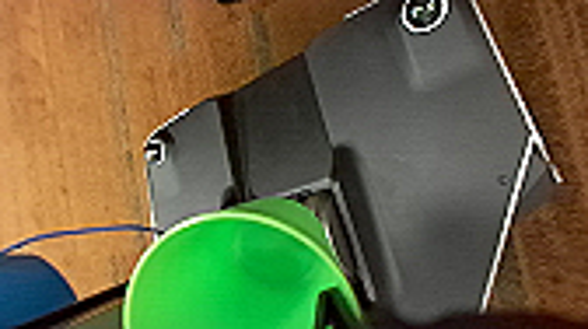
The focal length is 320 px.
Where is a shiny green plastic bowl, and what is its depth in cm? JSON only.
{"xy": [236, 271], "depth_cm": 18.5}
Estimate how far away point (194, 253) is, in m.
0.163
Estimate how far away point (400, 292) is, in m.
0.415
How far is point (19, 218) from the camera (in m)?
1.504
